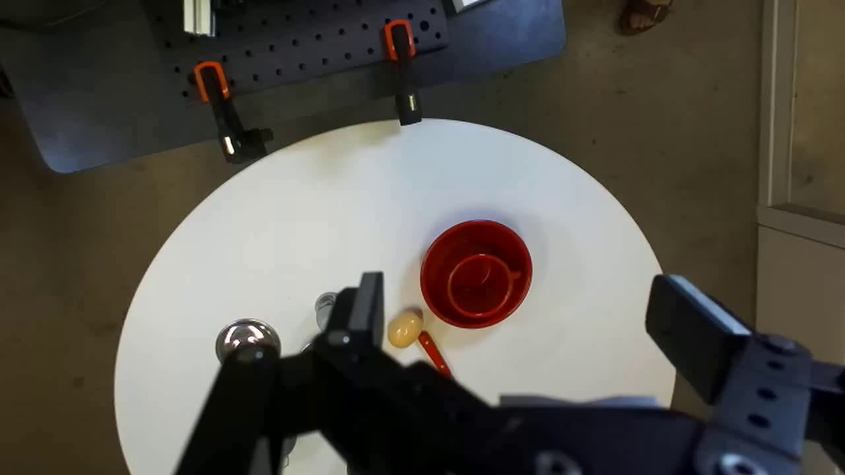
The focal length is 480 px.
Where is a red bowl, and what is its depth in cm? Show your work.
Position in the image: (439, 264)
Edge pixels: (420, 274), (532, 274)
Size in pixels = 532 - 420 = 112 px
Actual size ≈ 15.3 cm
Distance = focal length · actual size / size in pixels = 480 · 15.3 / 112 = 65.6 cm
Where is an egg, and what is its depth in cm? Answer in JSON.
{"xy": [405, 329], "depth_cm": 69.3}
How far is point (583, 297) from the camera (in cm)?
77.1
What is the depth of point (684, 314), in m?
0.139
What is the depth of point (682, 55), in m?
1.448
